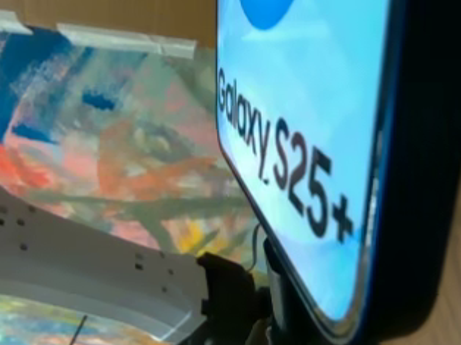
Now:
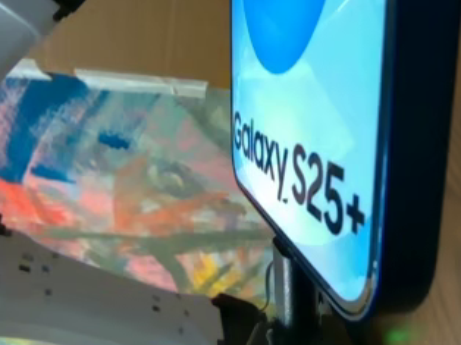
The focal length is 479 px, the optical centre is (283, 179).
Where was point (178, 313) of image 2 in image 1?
[161, 272]
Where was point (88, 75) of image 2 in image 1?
[72, 30]
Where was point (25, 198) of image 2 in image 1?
[6, 159]
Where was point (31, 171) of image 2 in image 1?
[12, 130]
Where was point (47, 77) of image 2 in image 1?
[28, 30]
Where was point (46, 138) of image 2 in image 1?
[27, 96]
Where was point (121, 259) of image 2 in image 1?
[105, 223]
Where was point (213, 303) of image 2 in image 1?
[199, 262]
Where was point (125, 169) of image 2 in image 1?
[110, 131]
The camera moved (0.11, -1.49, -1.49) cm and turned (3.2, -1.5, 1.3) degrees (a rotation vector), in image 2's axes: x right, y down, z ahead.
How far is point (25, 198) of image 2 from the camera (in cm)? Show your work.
Same point in image 1: (6, 159)
Lens distortion: small
With the camera's turn undone = (6, 159) rotated by (-3.2, 1.5, -1.3) degrees = (23, 192)
Disparity in y = 192 - 198 = -6 px, too small to triangulate
Estimated depth ~ 104.7 cm
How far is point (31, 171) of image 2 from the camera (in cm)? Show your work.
Same point in image 1: (12, 130)
Lens distortion: small
With the camera's turn undone = (12, 130) rotated by (-3.2, 1.5, -1.3) degrees = (29, 163)
Disparity in y = 163 - 171 = -8 px, too small to triangulate
Estimated depth ~ 99.5 cm
